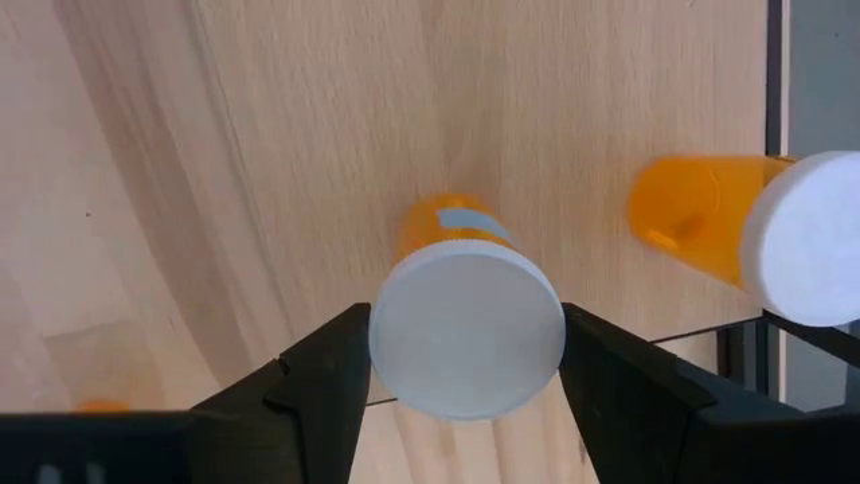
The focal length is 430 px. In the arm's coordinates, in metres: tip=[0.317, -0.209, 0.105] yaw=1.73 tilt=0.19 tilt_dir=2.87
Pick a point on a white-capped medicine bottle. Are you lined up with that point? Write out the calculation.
White-capped medicine bottle: at (464, 323)
Spot straight below the gripper: (468, 318)
Offset right in the image: about -0.003 m
Offset up in the image: about 0.005 m
Image right, in the arm's axes = (cos(yaw), sin(yaw)) = (cos(1.73), sin(1.73)) = (-0.159, 0.987)
Image up, in the arm's axes = (-sin(yaw), cos(yaw)) = (-0.987, -0.159)
Move = offset right * image right + offset up * image up = -0.003 * (-0.159, 0.987) + 0.005 * (-0.987, -0.159) = (-0.004, -0.004) m
Goal = tip + move = (0.317, -0.209) + (-0.004, -0.004) = (0.313, -0.213) m
Length of the move = sqrt((-0.004)^2 + (-0.004)^2) = 0.006 m
Lined up (within 0.02 m)? 0.006 < 0.02, so yes
